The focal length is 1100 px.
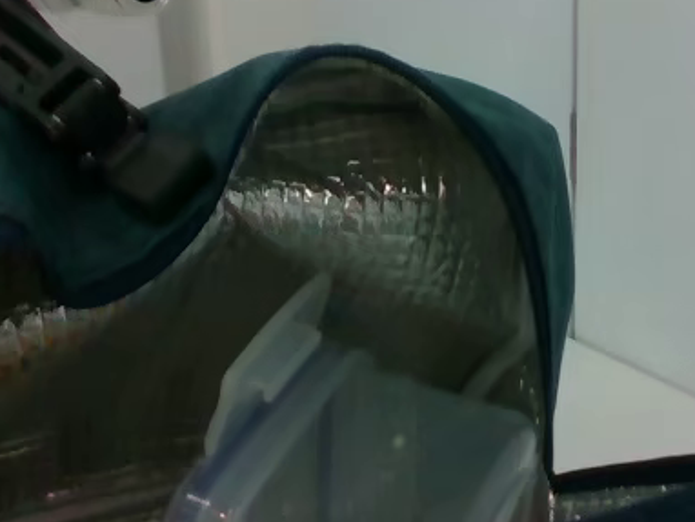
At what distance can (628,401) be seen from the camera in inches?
23.29

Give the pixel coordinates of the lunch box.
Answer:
(366,462)

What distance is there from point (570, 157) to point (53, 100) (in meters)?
0.43

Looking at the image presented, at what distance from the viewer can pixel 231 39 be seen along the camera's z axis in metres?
1.08

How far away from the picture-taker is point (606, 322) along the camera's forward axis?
637mm

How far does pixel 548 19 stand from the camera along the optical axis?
64.0 cm

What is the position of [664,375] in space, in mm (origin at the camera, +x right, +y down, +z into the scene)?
(176, 64, 601)

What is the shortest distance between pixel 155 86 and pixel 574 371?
84.5 centimetres

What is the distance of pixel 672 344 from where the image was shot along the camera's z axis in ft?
1.93

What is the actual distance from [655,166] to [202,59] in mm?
680

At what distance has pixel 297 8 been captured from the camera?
3.082ft

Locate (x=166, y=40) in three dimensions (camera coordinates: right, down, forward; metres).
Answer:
(-0.200, -0.246, 1.258)

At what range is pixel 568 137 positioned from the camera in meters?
0.64

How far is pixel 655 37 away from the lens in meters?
0.56
